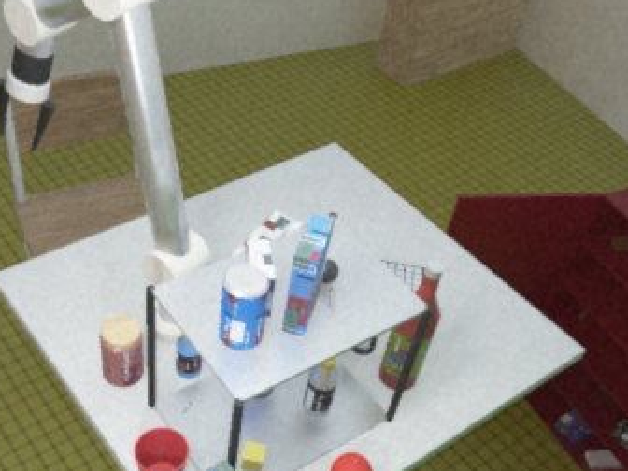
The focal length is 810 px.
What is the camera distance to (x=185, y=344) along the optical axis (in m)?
1.446

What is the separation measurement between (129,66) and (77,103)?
3.943 ft

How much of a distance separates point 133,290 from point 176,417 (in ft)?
1.100

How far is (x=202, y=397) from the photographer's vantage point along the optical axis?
1.465 meters

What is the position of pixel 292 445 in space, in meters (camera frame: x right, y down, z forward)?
(-0.038, 0.374, 1.415)

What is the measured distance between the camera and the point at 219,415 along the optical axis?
4.723ft

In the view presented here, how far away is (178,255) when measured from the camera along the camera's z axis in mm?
1439

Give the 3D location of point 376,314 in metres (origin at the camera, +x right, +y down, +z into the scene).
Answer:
(0.097, 0.125, 1.267)

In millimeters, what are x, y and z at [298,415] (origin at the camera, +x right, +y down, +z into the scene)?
(-29, 331, 1465)

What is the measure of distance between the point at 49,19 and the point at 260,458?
2.677 feet

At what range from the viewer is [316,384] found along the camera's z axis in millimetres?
1409

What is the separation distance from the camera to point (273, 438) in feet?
4.661

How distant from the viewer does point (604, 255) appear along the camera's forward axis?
2.345 meters

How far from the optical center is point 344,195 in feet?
6.470

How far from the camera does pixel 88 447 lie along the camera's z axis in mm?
2378
